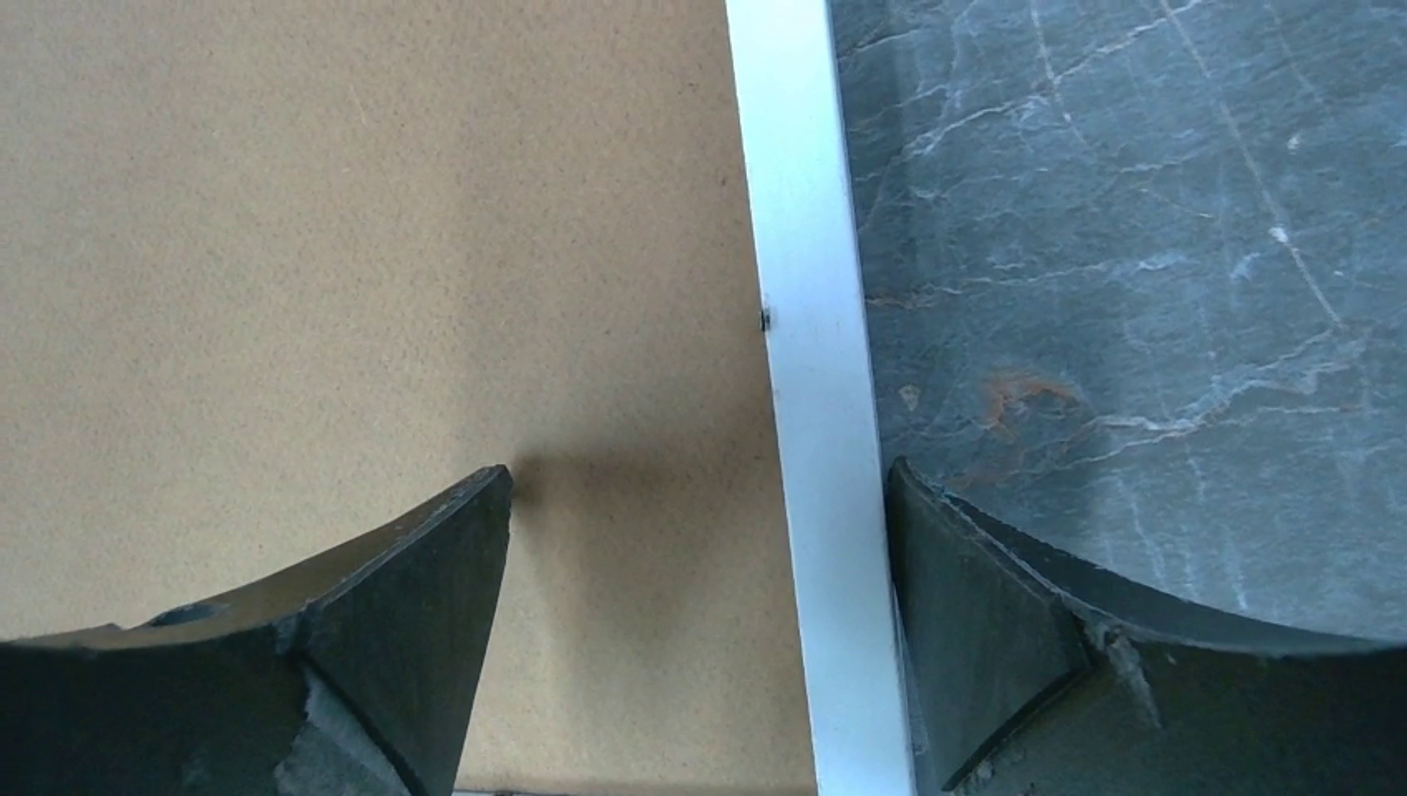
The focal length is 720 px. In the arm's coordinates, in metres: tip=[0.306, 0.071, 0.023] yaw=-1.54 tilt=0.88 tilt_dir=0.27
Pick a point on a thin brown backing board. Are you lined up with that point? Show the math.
Thin brown backing board: pixel (379, 241)
Going straight down, the gripper lands at: (694, 479)
Gap right in the image: about -0.069 m
Gap up in the image: about 0.051 m
Image right, in the arm's axes = (cos(yaw), sin(yaw)) = (cos(-1.54), sin(-1.54)) = (0.031, -1.000)
Image up, in the arm's axes = (-sin(yaw), cos(yaw)) = (1.000, 0.031)
Move = gap right * image right + gap up * image up = -0.069 * (0.031, -1.000) + 0.051 * (1.000, 0.031) = (0.049, 0.071) m
Target = tip + move = (0.306, 0.071) + (0.049, 0.071) = (0.355, 0.142) m
Length of the move = sqrt(0.049^2 + 0.071^2) = 0.086 m
Lined up (within 0.02 m)? 0.086 >= 0.02, so no
